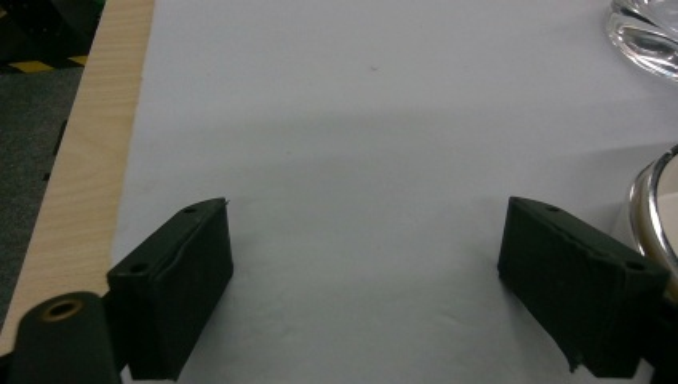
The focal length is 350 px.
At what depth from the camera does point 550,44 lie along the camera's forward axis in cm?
15.1

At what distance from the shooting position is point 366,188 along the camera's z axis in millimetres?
101

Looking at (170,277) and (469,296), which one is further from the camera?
(469,296)

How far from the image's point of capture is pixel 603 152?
124 mm

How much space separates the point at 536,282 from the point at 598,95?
103 millimetres

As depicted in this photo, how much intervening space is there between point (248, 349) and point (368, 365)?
2.8cm

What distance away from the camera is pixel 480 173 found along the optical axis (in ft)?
0.340

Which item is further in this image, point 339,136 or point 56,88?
point 56,88

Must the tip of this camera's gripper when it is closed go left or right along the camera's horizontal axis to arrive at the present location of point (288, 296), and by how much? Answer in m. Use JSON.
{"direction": "left", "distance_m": 0.022}

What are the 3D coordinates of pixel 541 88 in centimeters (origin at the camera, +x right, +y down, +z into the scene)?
(8.1, -4.2, 13.9)

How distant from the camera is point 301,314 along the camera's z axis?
8.3cm

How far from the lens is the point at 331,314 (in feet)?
0.273

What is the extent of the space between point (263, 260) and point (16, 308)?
9.1 cm

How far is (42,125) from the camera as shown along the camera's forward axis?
2.892ft

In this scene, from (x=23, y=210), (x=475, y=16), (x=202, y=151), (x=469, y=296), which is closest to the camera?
(x=469, y=296)

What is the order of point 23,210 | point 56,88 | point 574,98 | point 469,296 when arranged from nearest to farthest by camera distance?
1. point 469,296
2. point 574,98
3. point 23,210
4. point 56,88

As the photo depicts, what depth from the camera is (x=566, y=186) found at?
101 millimetres

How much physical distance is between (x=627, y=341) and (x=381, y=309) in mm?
47

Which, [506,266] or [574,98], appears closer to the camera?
[506,266]

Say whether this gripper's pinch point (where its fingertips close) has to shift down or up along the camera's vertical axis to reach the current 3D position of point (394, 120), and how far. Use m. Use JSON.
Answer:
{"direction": "up", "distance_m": 0.034}

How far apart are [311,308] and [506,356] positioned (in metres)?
0.046

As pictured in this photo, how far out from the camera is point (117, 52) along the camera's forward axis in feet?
0.568

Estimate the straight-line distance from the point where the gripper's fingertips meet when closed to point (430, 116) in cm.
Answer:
4.7

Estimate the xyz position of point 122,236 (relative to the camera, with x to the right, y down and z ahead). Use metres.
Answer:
(-0.060, 0.012, 0.095)

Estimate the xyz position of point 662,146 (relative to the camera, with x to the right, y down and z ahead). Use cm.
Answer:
(11.8, -1.7, 12.5)

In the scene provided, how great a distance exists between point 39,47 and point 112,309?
126.7cm

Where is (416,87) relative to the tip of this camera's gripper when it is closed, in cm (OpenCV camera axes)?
(2.1, -5.0, 2.6)
